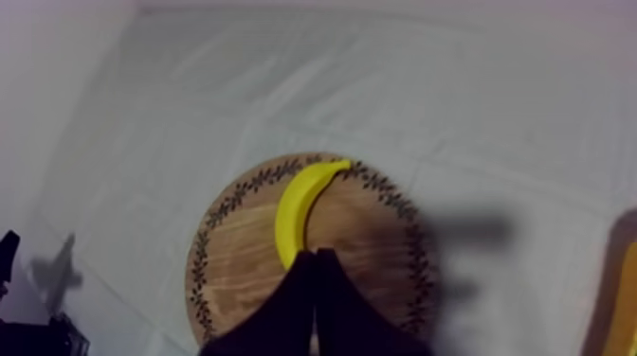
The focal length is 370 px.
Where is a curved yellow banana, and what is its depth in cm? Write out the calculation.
Pixel: (310, 181)
Endpoints: (277, 249), (326, 163)
Apparent size = √((326 - 277)² + (249 - 163)²) = 99 px
Real size ≈ 11.0 cm
Distance = focal length × real size / apparent size = 370 × 11.0 / 99 = 41.1 cm
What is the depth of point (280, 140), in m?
0.477
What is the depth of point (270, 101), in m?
0.505
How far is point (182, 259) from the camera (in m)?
0.460
